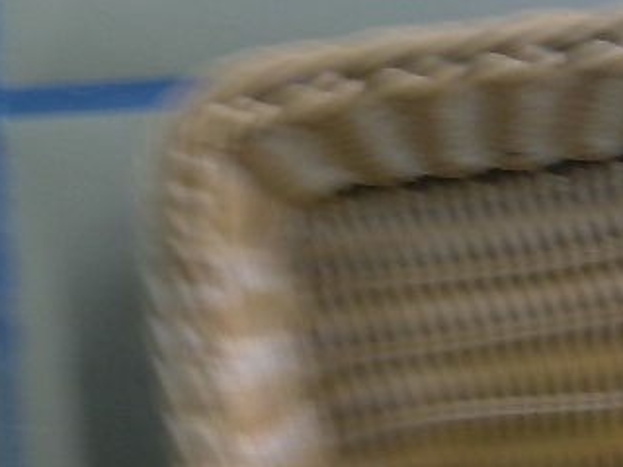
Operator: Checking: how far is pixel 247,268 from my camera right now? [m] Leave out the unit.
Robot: 0.257
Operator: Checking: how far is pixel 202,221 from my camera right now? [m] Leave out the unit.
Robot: 0.239
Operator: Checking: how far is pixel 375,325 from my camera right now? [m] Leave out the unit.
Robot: 0.287
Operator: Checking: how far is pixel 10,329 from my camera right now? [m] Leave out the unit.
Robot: 0.284
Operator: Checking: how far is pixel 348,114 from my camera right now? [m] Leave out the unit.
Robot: 0.239
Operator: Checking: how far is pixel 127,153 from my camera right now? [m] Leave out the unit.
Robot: 0.288
